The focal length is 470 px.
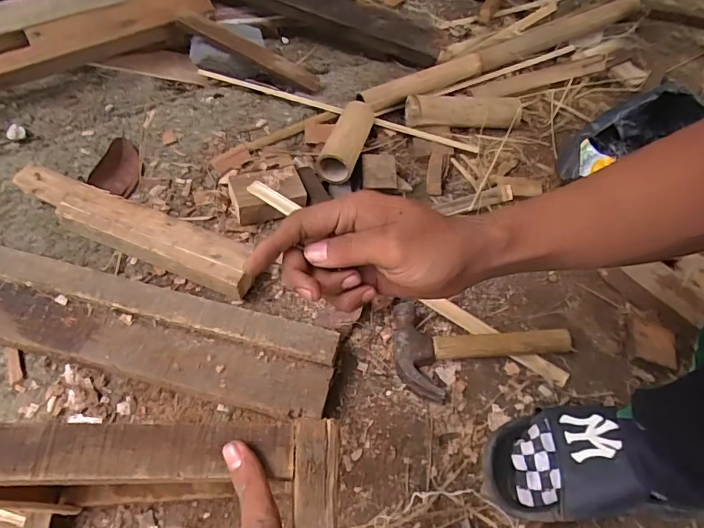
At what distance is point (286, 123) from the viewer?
0.78m

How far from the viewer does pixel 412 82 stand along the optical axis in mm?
787

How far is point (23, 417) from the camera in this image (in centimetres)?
51.9

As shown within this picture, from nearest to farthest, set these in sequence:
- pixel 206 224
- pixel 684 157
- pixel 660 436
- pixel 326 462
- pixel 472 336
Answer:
pixel 326 462 < pixel 684 157 < pixel 660 436 < pixel 472 336 < pixel 206 224

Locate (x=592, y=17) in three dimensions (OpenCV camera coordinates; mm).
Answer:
(518, -530, 1006)

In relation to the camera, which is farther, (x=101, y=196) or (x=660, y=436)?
(x=101, y=196)

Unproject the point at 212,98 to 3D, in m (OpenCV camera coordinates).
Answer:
(-0.233, -0.277, 0.787)

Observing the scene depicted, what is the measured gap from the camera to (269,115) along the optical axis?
772mm

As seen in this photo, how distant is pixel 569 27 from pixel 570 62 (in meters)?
0.11

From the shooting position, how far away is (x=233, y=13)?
0.83 metres

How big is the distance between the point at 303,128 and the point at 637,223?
0.55 meters

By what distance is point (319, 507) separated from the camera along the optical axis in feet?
0.77

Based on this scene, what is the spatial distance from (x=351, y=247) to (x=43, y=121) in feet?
2.29

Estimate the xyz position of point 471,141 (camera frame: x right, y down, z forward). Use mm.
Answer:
(200, -204, 782)

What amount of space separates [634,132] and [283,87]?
1.973ft

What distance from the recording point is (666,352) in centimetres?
62.5

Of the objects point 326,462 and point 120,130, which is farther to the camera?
point 120,130

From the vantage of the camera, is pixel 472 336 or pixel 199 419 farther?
pixel 472 336

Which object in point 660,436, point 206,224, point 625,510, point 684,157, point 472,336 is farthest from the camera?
point 206,224

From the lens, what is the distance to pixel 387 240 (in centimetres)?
28.6

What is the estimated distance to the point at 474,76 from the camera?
0.86 metres

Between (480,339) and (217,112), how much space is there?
1.790ft

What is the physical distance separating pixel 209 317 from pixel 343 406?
0.19 metres
